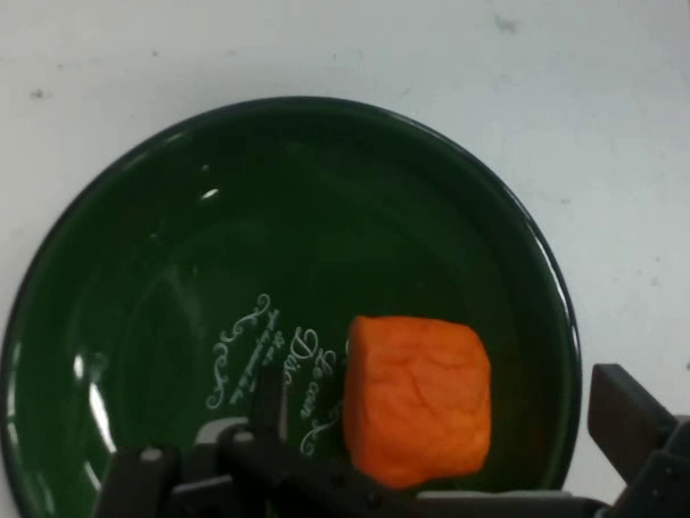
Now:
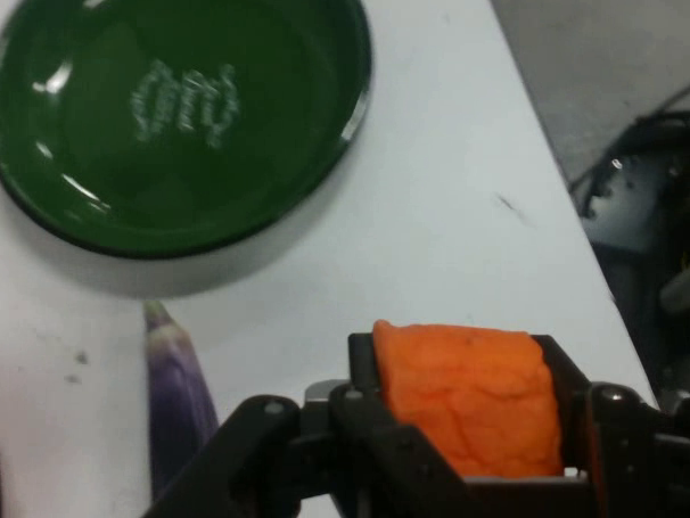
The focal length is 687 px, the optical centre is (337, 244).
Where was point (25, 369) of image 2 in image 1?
out of view
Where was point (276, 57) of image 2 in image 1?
hidden
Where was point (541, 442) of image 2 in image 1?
moved
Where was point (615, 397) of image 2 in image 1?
on the gripper
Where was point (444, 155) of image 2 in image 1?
out of view
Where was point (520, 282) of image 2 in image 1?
out of view
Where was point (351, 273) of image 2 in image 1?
out of view
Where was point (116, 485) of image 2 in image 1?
out of view
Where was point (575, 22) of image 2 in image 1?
out of view
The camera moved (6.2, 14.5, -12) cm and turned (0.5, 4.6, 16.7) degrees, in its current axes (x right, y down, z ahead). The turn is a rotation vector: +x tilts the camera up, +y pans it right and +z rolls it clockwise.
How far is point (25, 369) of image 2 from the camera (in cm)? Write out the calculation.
Match in image 1: out of view, so can't triangulate
Depth by eye ≈ 36.5 cm
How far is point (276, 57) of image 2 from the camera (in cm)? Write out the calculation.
Match in image 1: hidden, so can't triangulate
Depth by eye ≈ 40.2 cm
